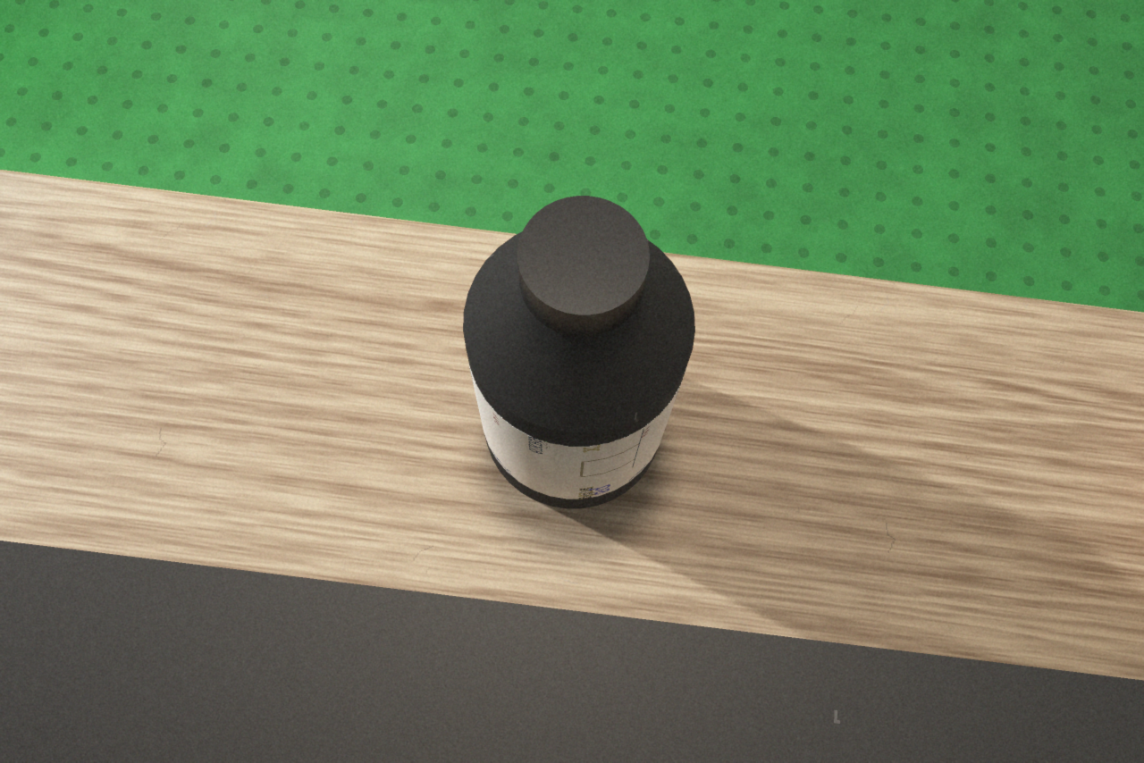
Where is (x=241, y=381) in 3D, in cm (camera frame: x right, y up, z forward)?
(-11.5, 0.0, 35.5)

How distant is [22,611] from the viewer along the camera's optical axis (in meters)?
0.12

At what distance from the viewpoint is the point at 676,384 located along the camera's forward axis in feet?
0.86

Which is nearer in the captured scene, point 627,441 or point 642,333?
point 642,333

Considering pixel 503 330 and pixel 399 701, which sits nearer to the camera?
pixel 399 701

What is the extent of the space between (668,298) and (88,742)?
172mm

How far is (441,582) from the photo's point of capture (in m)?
0.33

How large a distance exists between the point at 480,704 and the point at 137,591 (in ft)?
0.15

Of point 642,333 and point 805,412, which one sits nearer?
point 642,333

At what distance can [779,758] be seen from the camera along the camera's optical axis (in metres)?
0.12

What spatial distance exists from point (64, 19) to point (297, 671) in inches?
55.31

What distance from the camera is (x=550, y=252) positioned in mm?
231

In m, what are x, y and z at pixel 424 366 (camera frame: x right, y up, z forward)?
(-0.052, 0.005, 0.358)

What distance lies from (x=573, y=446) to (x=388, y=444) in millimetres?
100

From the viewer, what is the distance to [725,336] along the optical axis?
14.33 inches

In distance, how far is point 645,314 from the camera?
0.813 ft

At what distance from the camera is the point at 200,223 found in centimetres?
37.5
